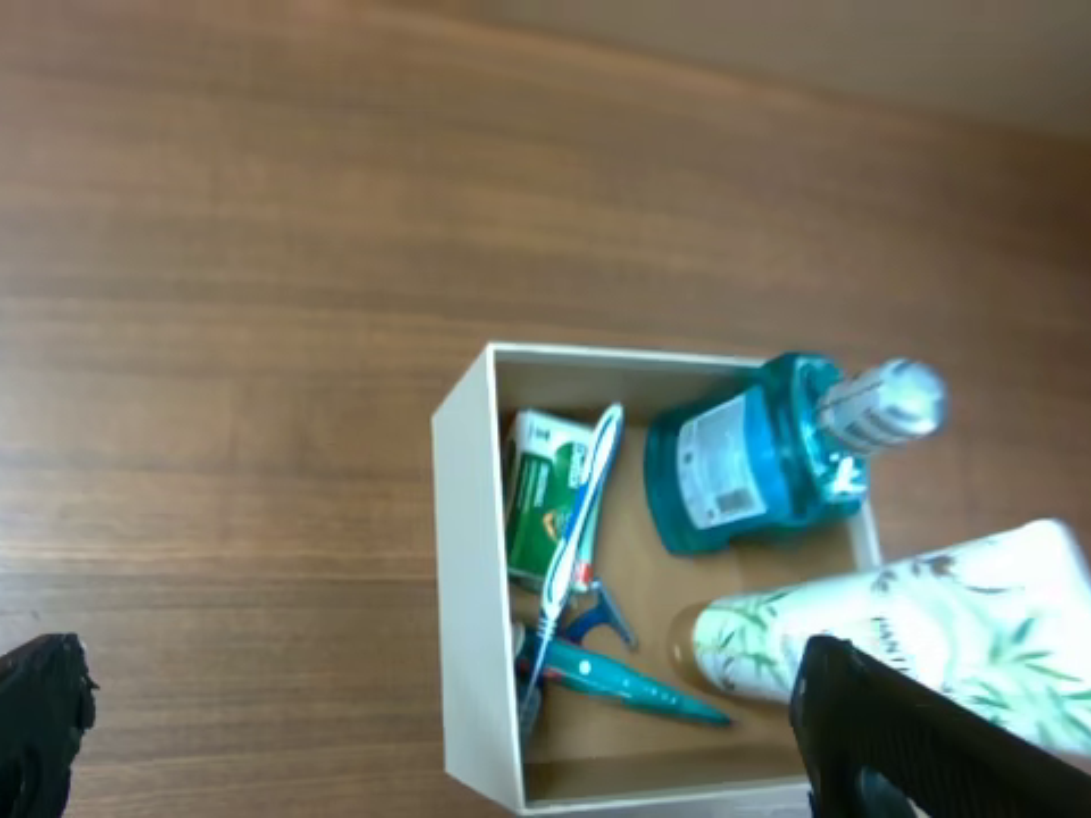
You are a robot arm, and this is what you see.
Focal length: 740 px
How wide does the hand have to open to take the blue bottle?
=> 0.076 m
